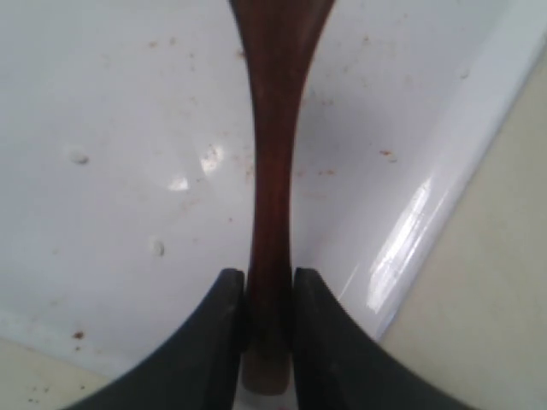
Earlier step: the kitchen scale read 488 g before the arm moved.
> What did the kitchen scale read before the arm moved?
The kitchen scale read 488 g.
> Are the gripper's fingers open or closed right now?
The gripper is closed on what it's holding.
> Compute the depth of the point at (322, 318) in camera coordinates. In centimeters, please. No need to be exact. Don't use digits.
Nine centimetres
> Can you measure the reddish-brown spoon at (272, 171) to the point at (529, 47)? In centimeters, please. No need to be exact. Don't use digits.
Fourteen centimetres
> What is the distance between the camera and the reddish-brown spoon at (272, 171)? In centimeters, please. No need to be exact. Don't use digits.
Ten centimetres
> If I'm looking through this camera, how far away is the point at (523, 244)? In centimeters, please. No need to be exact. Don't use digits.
Twenty centimetres
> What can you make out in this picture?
A dark reddish-brown utensil, black gripper fingers, a white surface with specks
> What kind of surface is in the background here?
A glossy white surface with brownish specks, beside a beige one
